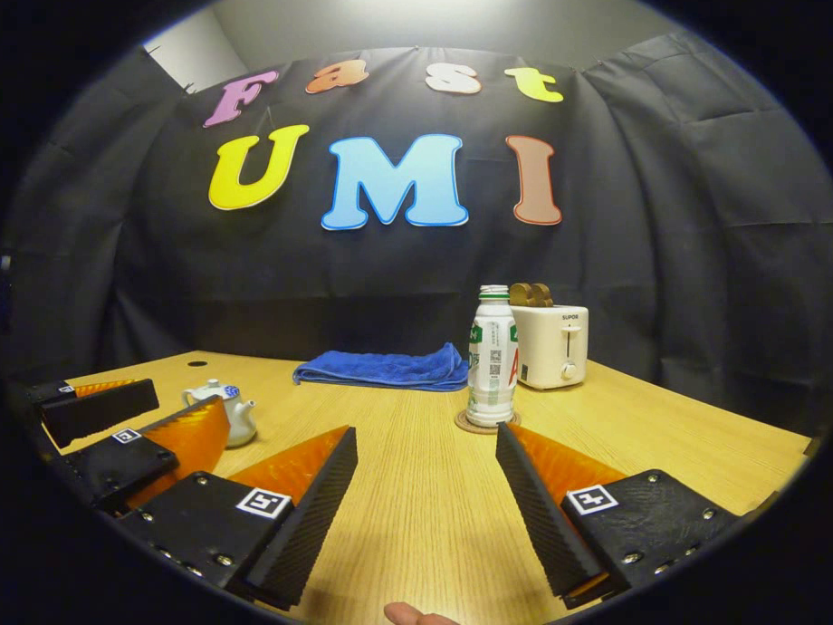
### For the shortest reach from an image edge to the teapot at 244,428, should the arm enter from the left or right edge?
left

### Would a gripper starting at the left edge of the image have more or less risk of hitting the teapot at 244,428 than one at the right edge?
more

